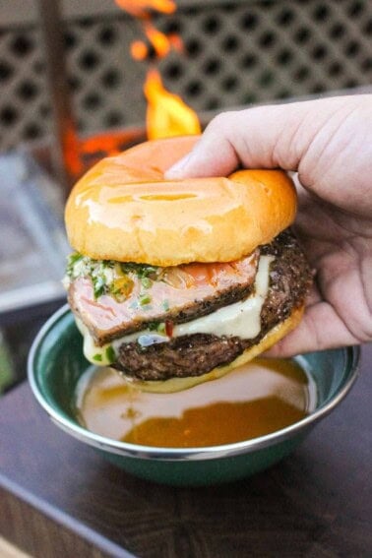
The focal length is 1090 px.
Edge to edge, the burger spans 112 mm.
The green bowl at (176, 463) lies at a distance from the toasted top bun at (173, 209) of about 111 mm.
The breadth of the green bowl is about 125 mm.
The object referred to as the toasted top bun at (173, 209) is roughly 101 mm long.
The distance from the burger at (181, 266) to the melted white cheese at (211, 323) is 30 mm.
